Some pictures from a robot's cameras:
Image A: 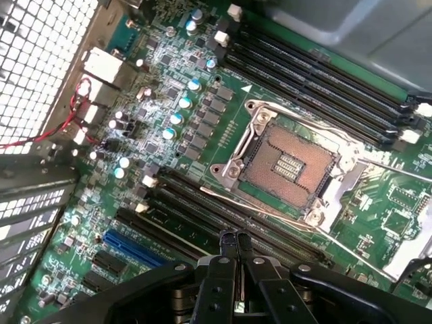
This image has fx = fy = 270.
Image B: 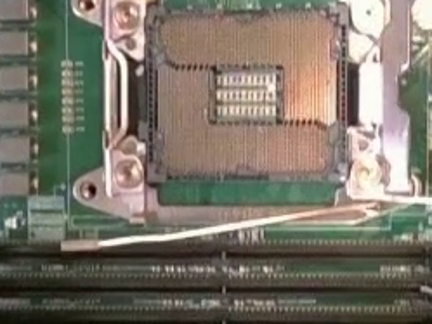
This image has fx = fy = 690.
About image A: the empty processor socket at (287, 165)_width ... 5.8cm
